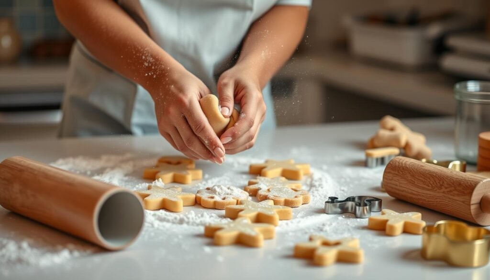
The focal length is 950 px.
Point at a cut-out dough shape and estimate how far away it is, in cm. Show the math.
Location: (329, 251)
Edge pixels: (294, 249), (363, 252)
Size in pixels = sqrt((363 - 294)^2 + (252 - 249)^2) = 69 px
Actual size: about 7.6 cm
Distance = focal length * actual size / size in pixels = 950 * 7.6 / 69 = 104.6 cm
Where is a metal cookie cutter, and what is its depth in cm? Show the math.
Location: (353, 205)
Edge pixels: (325, 206), (381, 205)
Size in pixels = sqrt((381 - 325)^2 + (206 - 205)^2) = 56 px
Actual size: about 7.0 cm
Distance = focal length * actual size / size in pixels = 950 * 7.0 / 56 = 118.8 cm
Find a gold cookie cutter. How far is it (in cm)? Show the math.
Location: (448, 163)
Edge pixels: (420, 160), (465, 166)
Size in pixels = sqrt((465 - 420)^2 + (166 - 160)^2) = 45 px
Actual size: about 6.3 cm
Distance = focal length * actual size / size in pixels = 950 * 6.3 / 45 = 133.0 cm
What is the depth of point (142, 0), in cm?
143.7
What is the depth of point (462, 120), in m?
1.444
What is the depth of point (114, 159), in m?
1.417
